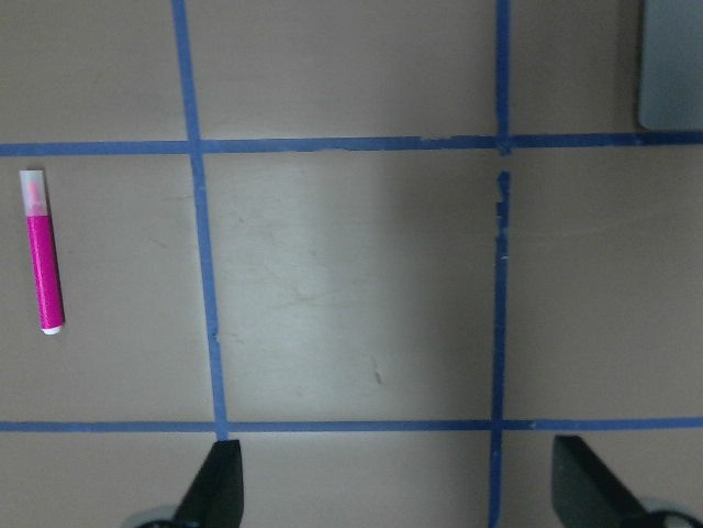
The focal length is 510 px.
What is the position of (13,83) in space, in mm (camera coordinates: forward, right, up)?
(391, -263, 141)

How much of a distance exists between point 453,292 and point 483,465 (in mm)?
165

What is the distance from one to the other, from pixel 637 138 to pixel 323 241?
0.257 m

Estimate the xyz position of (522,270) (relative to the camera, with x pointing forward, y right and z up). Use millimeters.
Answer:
(418, 138, -3)

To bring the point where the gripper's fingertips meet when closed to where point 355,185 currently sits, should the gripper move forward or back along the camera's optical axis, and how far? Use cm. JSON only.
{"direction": "forward", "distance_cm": 24.4}

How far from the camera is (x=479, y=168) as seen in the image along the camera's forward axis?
15.74 inches

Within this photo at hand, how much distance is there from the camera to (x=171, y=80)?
38.8cm

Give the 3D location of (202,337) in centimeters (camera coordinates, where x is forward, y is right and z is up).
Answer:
(43.5, -13.0, -6.1)

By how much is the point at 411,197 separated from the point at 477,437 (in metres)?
0.221

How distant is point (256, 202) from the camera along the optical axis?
1.340ft

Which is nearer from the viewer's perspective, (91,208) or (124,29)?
(124,29)

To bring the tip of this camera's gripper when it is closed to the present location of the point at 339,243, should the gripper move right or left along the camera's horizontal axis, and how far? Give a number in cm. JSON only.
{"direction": "left", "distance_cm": 2.4}

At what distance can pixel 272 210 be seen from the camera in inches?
16.13

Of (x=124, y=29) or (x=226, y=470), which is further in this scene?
(x=124, y=29)

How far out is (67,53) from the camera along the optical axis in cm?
38.5

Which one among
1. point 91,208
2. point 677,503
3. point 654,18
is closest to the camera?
point 654,18

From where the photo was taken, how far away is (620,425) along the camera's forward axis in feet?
1.465

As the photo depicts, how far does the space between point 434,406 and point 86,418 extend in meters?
0.310

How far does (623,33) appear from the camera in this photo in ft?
1.234

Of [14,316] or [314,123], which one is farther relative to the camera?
[14,316]

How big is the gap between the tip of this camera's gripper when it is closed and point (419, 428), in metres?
0.306

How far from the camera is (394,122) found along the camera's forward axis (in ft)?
1.289

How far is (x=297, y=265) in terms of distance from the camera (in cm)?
42.0

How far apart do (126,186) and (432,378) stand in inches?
11.75

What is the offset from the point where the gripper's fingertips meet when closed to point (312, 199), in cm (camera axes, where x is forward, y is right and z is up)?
(24.7, -4.6, 11.1)

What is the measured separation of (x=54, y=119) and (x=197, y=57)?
0.405 feet

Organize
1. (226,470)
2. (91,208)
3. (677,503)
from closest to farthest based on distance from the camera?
(226,470) < (91,208) < (677,503)
